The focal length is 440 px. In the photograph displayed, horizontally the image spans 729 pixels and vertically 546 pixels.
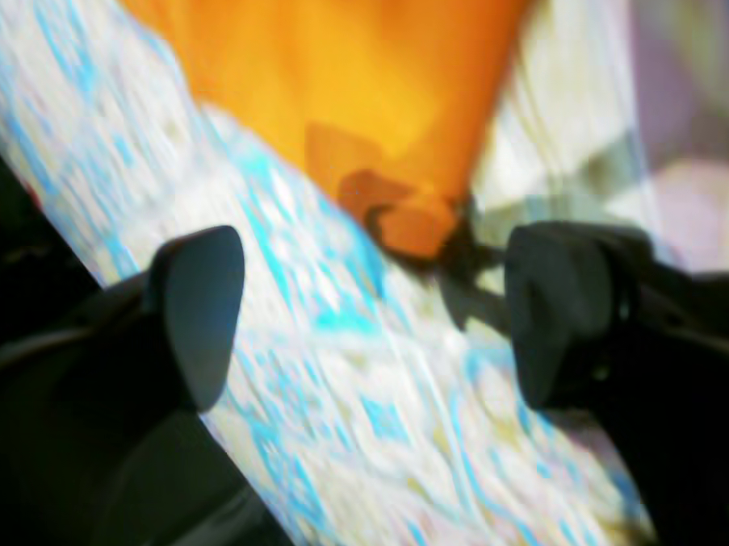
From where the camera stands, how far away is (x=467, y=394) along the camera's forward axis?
0.154m

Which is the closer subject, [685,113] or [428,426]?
[685,113]

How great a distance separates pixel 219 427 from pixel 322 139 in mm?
406

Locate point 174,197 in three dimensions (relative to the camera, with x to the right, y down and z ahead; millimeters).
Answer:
(-120, -48, 287)

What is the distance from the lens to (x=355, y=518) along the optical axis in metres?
0.287

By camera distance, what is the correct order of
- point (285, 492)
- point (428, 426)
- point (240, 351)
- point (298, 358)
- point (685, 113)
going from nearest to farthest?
point (685, 113) → point (428, 426) → point (298, 358) → point (240, 351) → point (285, 492)

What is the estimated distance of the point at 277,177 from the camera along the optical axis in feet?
0.621

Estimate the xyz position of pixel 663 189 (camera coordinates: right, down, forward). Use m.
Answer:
(0.059, -0.016, 0.083)

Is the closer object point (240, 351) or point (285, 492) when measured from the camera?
point (240, 351)

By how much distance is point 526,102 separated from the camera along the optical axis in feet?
0.316

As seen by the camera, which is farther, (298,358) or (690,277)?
(298,358)

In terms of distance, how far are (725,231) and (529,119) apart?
45 millimetres

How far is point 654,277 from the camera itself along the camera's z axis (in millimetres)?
90

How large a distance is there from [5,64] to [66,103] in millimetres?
199

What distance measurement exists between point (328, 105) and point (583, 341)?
0.108 m

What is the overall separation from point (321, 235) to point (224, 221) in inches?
3.46

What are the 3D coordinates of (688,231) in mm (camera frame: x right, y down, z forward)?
(64, -8, 83)

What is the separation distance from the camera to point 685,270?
0.086 m

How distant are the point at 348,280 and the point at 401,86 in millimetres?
85

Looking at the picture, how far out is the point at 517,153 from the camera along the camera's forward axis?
103mm

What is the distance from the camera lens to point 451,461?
0.583 ft

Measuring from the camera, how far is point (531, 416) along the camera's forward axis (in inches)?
5.27

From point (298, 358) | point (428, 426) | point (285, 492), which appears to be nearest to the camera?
point (428, 426)
